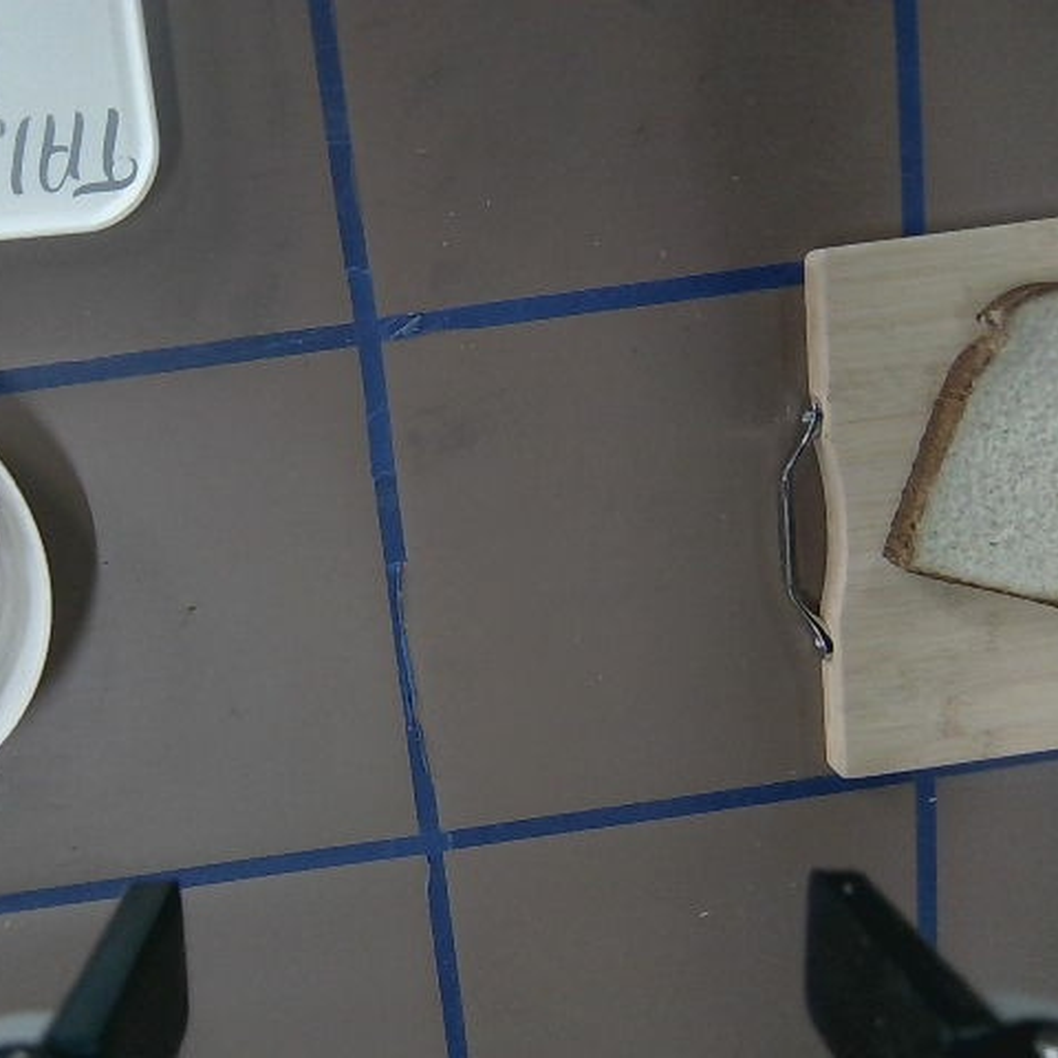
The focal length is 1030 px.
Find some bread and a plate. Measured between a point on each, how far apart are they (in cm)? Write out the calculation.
Bread: at (1028, 452), depth ~ 43.0 cm
Plate: at (25, 638), depth ~ 43.5 cm
Offset in the image plane ~ 43.0 cm
Depth offset = 43.5 - 43.0 = 0.5 cm
Distance = sqrt(offset in the image plane**2 + depth offset**2) = sqrt(43.0**2 + 0.5**2) = 43.0 cm
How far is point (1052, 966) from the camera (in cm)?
50.9
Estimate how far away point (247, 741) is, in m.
0.47
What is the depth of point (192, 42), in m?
0.41
